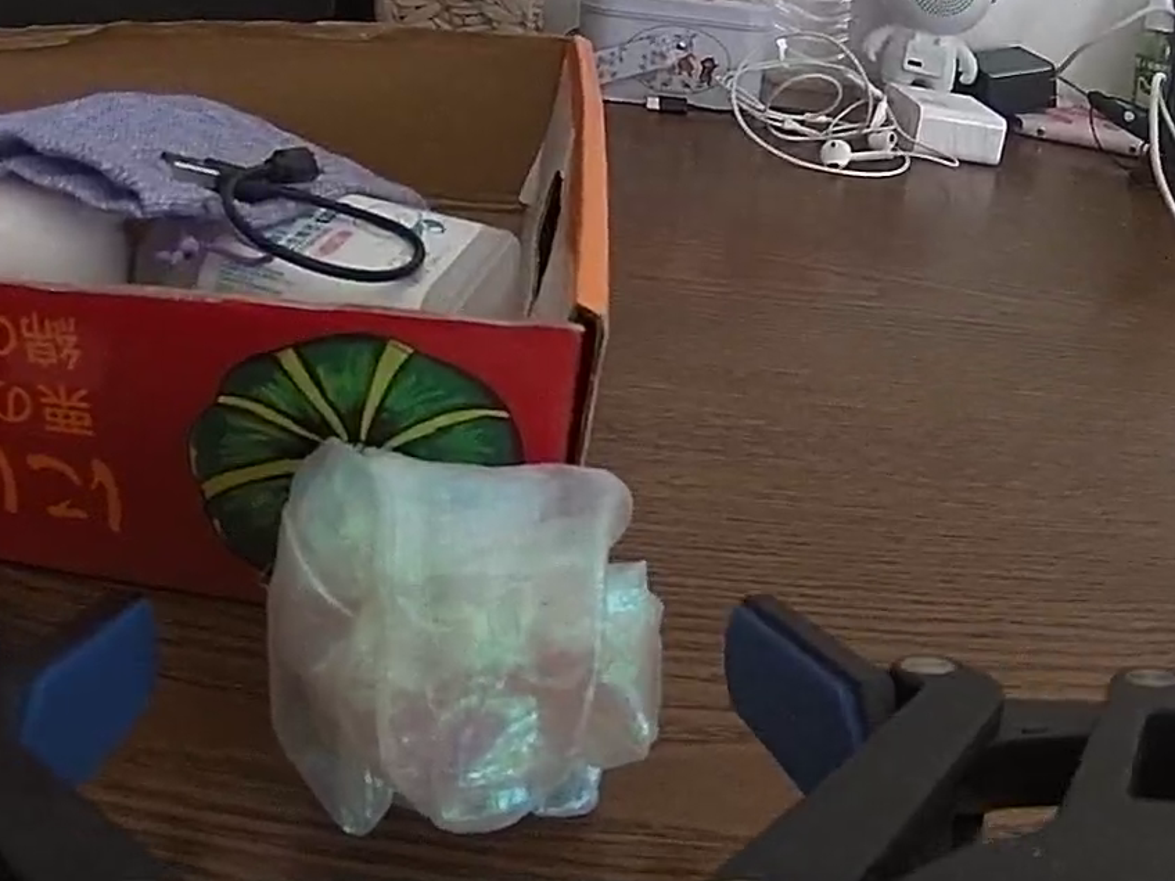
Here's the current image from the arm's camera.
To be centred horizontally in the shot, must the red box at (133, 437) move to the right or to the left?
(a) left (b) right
b

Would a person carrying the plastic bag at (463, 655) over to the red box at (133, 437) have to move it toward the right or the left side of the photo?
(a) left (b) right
a

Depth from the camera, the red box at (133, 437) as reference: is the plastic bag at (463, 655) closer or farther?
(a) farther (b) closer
b

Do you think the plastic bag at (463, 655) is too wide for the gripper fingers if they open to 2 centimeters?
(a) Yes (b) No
a

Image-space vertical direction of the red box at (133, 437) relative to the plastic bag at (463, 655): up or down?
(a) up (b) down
a

